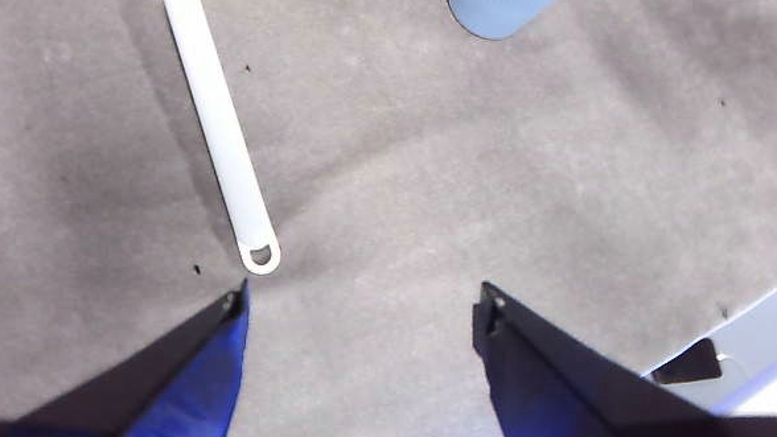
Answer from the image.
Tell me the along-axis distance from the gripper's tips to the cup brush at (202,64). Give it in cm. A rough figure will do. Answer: approximately 22 cm
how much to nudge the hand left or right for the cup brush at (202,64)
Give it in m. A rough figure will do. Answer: 0.09 m left
